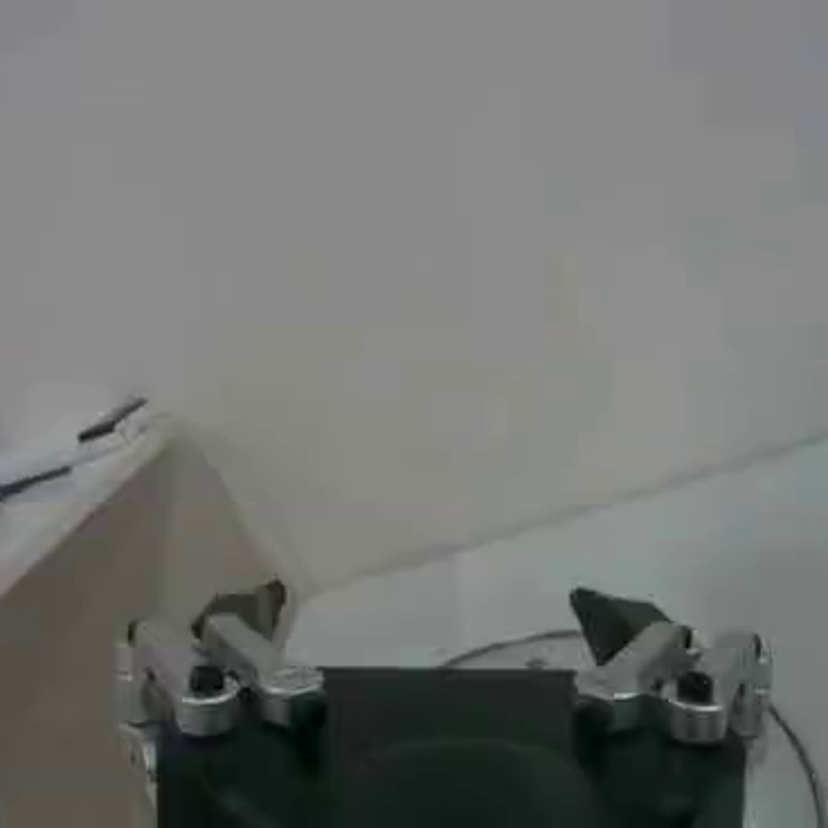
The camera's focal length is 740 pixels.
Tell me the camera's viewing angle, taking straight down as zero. 74°
